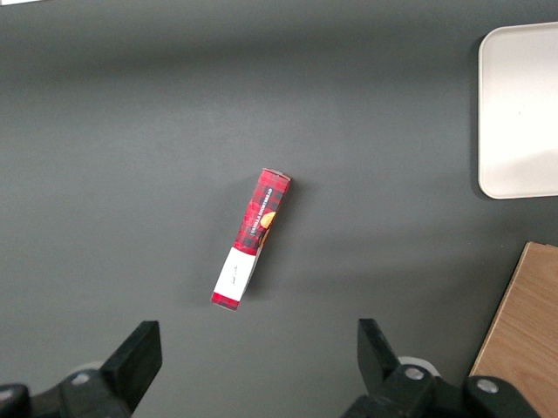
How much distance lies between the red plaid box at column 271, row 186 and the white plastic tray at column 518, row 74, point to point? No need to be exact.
The distance is about 426 millimetres.
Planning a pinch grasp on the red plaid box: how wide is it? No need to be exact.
Roughly 41 millimetres.
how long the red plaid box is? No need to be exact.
I'd put the red plaid box at 214 millimetres.
